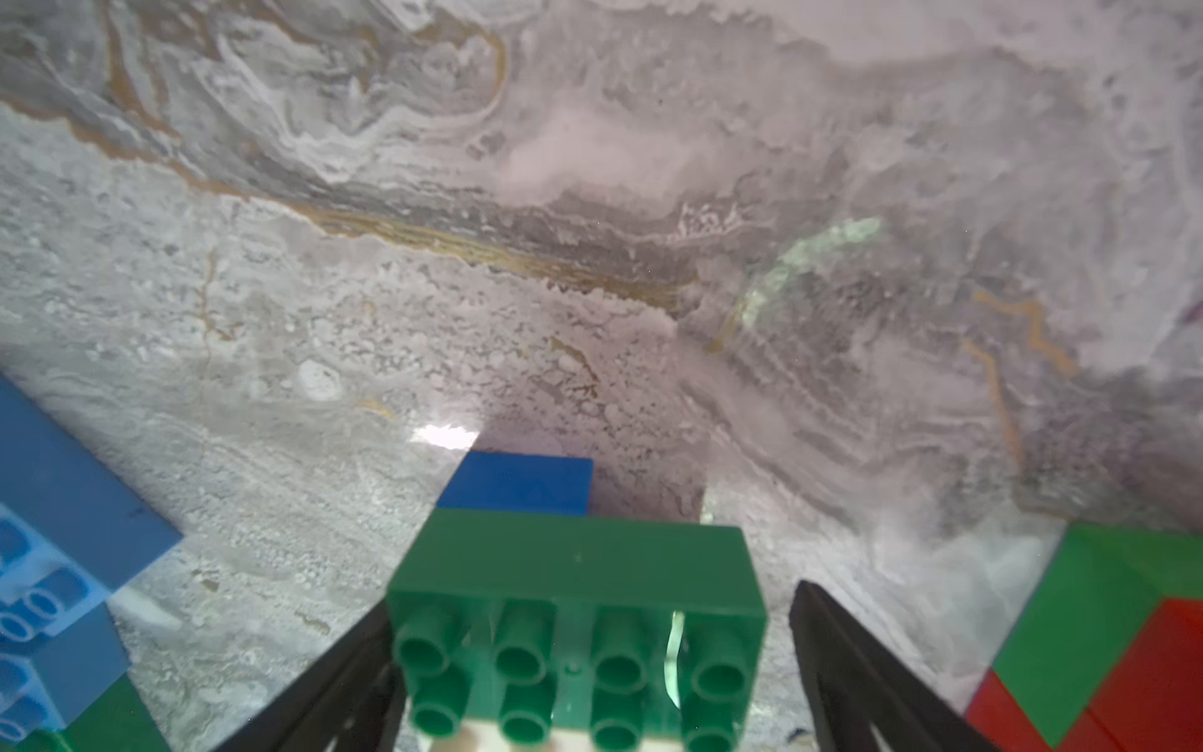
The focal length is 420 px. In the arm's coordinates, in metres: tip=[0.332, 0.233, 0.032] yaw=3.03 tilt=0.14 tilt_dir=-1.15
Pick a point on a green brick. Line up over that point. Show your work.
Green brick: pixel (572, 566)
Spot straight below the gripper: (604, 609)
Offset right in the picture ~ -0.006 m
Offset up in the picture ~ 0.025 m
Picture right, in the arm's axes = (cos(yaw), sin(yaw)) = (cos(3.03), sin(3.03)) = (-0.994, 0.111)
Picture up, in the arm's axes = (-sin(yaw), cos(yaw)) = (-0.111, -0.994)
Move = offset right * picture right + offset up * picture up = -0.006 * (-0.994, 0.111) + 0.025 * (-0.111, -0.994) = (0.003, -0.026) m
Goal = tip + move = (0.332, 0.233) + (0.003, -0.026) = (0.335, 0.207) m
Distance to move = sqrt(0.003**2 + (-0.026)**2) = 0.026 m
Lined up already (within 0.02 m)? 0.026 >= 0.02, so no
